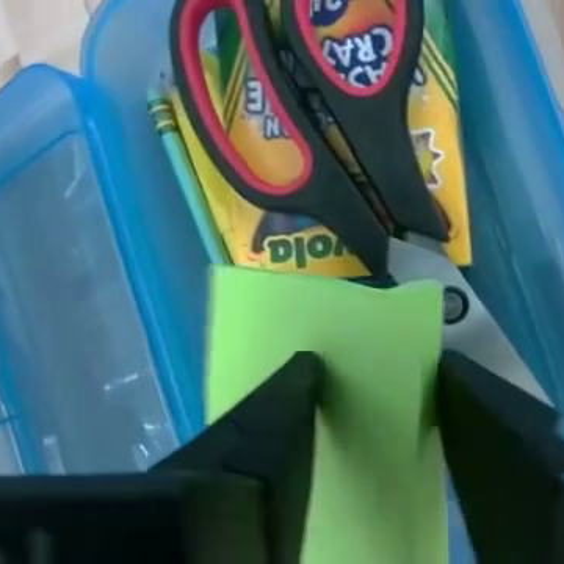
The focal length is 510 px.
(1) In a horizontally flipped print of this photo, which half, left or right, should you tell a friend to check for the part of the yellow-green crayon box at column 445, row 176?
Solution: left
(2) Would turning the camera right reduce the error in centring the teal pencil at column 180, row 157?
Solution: no
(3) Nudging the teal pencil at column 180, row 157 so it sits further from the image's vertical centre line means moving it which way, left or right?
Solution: left
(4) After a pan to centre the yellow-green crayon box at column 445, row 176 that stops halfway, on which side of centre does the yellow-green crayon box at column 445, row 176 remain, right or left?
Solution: right
